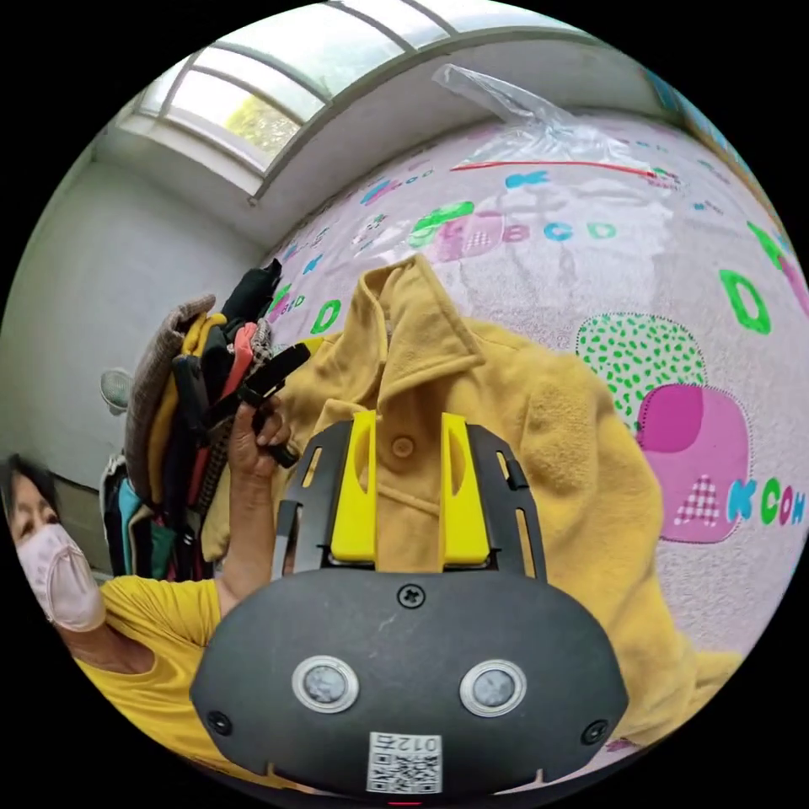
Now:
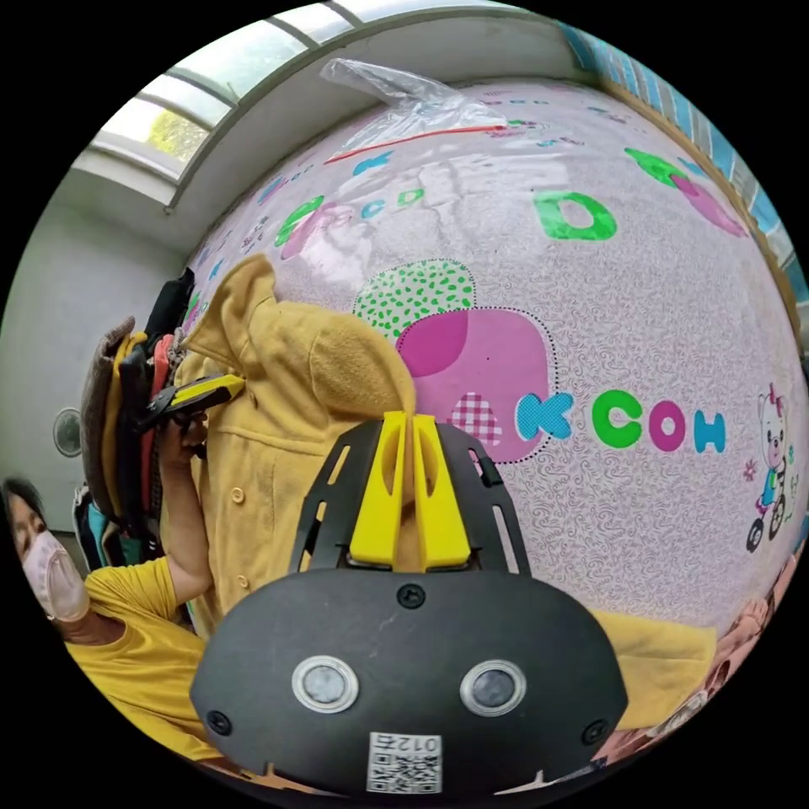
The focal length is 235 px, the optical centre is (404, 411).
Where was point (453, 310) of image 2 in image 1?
[691, 384]
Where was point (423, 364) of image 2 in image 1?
[670, 439]
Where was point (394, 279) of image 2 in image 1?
[624, 327]
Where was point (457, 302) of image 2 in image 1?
[692, 376]
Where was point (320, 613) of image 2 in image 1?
on the gripper
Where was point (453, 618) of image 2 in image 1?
on the gripper
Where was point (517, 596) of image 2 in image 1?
on the gripper
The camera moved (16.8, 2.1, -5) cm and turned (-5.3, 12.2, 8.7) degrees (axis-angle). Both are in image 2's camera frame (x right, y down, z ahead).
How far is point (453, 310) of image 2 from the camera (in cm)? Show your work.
In image 1: (691, 384)
Lens distortion: too large to triangulate
Depth by eye ≈ 20.2 cm
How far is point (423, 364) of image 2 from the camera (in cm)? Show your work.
In image 1: (670, 439)
Lens distortion: too large to triangulate
Depth by eye ≈ 20.7 cm
